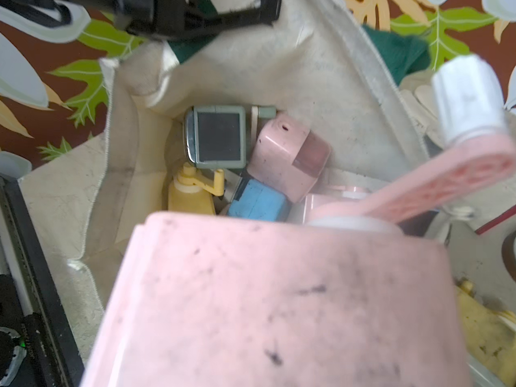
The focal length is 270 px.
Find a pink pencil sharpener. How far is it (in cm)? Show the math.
Pixel: (289, 157)
Endpoints: (257, 138), (318, 177)
Size in pixels = √((318 − 257)² + (177 − 138)²) = 72 px
Physical size ≈ 7.6 cm
Distance from the camera = focal length × physical size ÷ size in pixels = 270 × 7.6 ÷ 72 = 28.5 cm
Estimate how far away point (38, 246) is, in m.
0.381
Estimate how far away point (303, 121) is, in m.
0.302
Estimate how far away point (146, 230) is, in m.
0.064
